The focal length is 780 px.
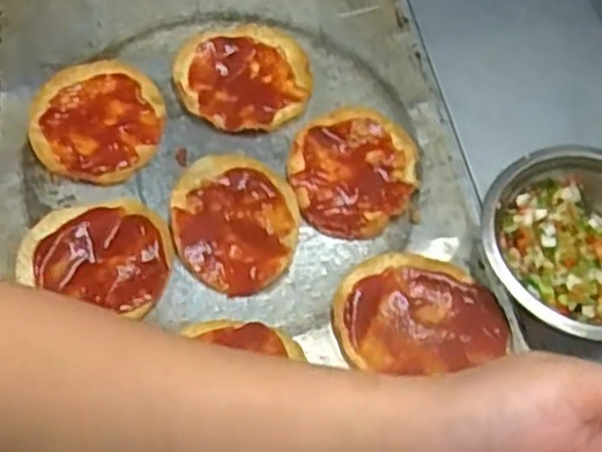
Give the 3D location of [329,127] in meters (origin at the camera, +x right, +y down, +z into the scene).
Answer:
(0.021, -0.071, 0.563)

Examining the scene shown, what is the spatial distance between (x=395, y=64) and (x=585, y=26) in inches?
6.94

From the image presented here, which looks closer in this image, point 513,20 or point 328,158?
point 328,158

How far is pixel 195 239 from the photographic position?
51.4cm

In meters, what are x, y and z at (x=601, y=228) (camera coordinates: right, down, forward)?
(0.200, 0.002, 0.523)

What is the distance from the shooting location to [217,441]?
298mm

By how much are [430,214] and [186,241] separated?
16.8 centimetres

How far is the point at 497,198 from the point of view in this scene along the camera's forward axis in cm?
49.7

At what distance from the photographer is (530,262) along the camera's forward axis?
49.9cm

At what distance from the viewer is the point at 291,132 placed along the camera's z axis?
564 mm

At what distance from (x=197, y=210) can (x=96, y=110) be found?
116 millimetres

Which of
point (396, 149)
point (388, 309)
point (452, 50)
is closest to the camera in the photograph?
point (388, 309)

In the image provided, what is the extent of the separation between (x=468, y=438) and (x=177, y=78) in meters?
0.374

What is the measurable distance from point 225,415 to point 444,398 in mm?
82

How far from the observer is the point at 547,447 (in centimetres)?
28.5

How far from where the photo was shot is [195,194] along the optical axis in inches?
20.52

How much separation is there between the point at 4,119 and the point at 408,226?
295mm

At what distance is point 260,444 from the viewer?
0.976ft

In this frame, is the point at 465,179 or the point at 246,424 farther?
the point at 465,179

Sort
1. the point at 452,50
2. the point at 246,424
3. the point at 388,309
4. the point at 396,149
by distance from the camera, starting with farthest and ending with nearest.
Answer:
1. the point at 452,50
2. the point at 396,149
3. the point at 388,309
4. the point at 246,424

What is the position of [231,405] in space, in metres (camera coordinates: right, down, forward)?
(-0.026, 0.068, 0.295)

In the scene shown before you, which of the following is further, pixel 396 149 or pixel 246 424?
pixel 396 149

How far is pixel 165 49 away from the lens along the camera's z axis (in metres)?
0.598
